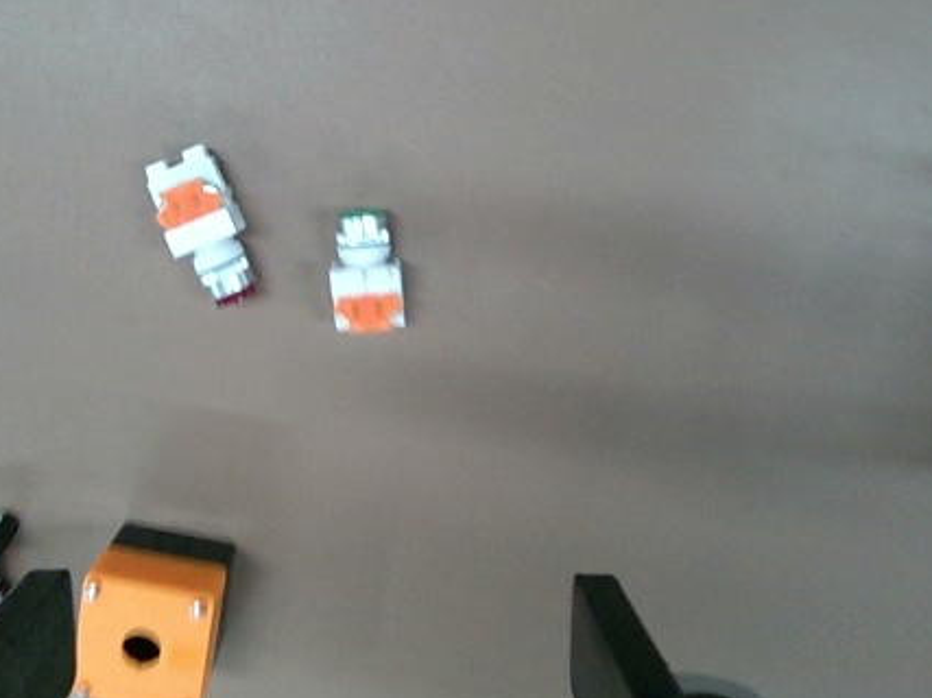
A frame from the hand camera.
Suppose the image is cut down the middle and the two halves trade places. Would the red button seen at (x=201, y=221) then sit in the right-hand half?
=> Yes.
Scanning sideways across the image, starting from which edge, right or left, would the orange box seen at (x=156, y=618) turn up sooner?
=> Left.
